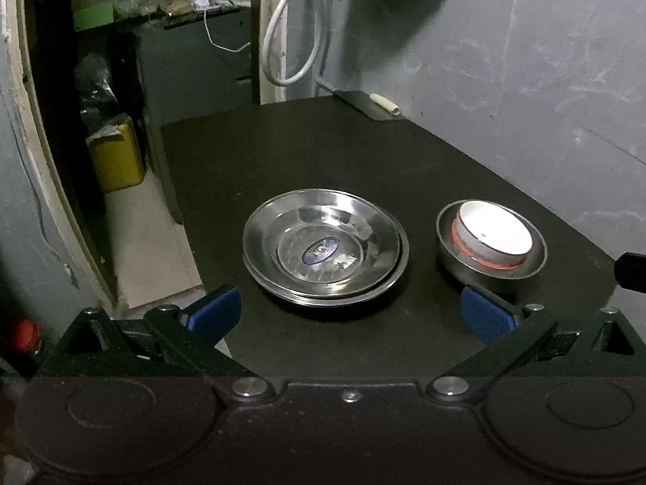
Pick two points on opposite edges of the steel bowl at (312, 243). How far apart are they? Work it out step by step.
Physical size ≈ 16.1 cm
Edge pixels: (243, 252), (403, 236)
Size in the image = sqrt((403 - 243)^2 + (252 - 236)^2) = 161 px
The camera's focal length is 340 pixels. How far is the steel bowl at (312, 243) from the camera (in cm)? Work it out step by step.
Distance = focal length * physical size / size in the image = 340 * 16.1 / 161 = 34.0 cm
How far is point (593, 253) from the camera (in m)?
0.40
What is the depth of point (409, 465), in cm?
3.6
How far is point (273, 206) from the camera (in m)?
0.37
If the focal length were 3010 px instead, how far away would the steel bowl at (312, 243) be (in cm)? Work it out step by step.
Distance = focal length * physical size / size in the image = 3010 * 16.1 / 161 = 301.0 cm
